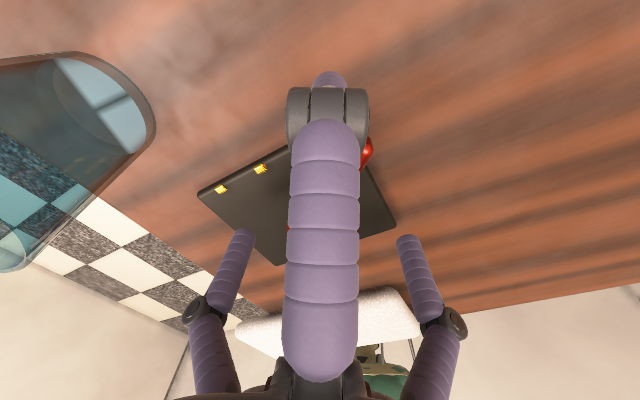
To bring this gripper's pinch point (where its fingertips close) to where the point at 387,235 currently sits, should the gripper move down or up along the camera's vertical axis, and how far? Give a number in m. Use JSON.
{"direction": "down", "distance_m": 0.029}

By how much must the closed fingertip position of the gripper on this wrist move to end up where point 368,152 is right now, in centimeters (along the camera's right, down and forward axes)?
(2.0, -2.4, -1.5)

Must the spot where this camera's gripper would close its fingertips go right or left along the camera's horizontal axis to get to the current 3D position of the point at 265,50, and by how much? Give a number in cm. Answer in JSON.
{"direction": "left", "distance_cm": 3.1}

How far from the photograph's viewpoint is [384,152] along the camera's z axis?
0.507 feet

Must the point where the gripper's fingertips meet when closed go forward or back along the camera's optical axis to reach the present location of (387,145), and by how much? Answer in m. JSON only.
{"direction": "forward", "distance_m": 0.019}

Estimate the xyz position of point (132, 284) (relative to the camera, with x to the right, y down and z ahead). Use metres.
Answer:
(-1.357, 0.611, 1.752)

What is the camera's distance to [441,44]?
0.12m

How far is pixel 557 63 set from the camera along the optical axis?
11.9cm

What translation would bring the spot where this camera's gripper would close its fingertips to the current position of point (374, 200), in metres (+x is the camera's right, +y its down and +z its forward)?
(0.035, 0.000, 0.037)

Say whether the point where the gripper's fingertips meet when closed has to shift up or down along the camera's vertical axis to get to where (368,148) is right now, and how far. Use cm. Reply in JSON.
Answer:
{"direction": "up", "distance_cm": 2.6}

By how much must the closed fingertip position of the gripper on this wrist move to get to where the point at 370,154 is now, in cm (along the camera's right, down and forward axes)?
(2.1, -2.3, -1.4)

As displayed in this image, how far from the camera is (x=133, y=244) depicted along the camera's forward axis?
144.7cm

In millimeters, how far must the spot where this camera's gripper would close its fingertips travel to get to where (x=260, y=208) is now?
67

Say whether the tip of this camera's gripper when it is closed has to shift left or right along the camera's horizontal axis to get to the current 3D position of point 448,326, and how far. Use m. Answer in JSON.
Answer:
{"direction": "right", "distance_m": 0.052}

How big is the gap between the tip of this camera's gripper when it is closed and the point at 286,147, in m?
0.04

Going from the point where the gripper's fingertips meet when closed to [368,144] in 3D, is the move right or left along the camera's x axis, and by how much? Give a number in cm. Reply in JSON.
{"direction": "right", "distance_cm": 2.0}

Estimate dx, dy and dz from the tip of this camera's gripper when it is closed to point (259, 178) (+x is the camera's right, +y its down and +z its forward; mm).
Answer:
(-44, -15, 29)
